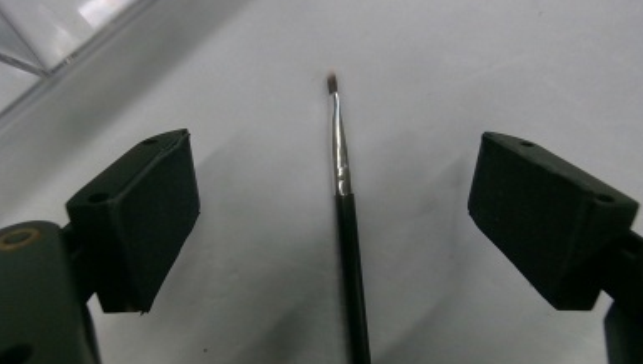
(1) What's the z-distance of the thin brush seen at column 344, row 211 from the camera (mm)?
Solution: It's 112 millimetres away.
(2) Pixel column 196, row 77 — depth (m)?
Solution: The camera is 0.112 metres from pixel column 196, row 77.
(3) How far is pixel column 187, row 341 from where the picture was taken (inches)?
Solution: The depth is 4.4 inches.
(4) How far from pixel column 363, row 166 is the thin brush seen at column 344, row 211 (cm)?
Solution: Roughly 1.5 centimetres in a straight line.
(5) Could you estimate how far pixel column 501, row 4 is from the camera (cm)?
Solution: Its depth is about 11.5 centimetres.
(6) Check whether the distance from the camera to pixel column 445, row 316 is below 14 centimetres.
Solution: yes
